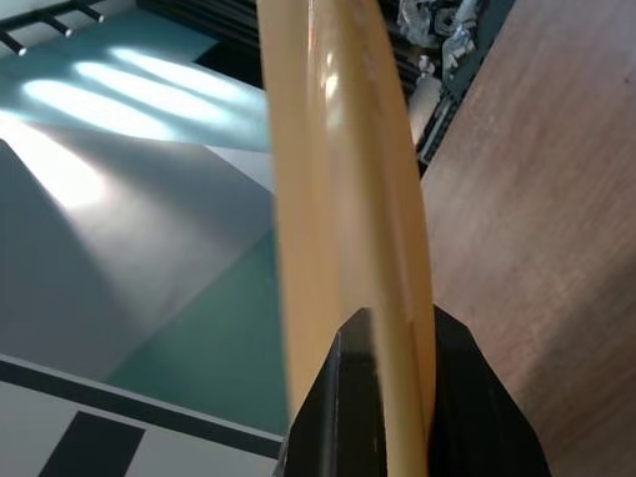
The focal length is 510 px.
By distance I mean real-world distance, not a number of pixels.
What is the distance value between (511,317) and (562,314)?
0.140 feet

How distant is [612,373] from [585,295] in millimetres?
42

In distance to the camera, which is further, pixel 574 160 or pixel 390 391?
pixel 574 160

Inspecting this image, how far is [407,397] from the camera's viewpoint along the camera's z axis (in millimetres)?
66

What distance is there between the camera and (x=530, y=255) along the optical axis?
0.266 meters

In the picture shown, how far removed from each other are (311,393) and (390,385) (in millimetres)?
13

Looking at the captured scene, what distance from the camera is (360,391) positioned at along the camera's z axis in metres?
0.069

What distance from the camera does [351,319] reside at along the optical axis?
0.080 meters

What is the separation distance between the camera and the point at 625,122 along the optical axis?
0.223 m

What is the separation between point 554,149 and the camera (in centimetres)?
28.7

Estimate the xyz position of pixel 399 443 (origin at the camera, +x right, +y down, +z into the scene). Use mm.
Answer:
(11, 27, 65)

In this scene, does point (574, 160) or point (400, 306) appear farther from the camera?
point (574, 160)

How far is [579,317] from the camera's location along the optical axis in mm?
206

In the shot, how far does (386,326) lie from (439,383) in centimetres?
1.2

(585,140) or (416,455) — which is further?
(585,140)

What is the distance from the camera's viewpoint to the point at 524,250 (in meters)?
0.275

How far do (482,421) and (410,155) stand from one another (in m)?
0.042

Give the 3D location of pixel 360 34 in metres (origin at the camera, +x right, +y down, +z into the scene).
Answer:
(0.007, -0.031, 0.079)

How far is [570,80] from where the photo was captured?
0.297 metres

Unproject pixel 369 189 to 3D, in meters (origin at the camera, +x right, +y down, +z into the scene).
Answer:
(0.007, -0.007, 0.072)

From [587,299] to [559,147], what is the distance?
109 mm
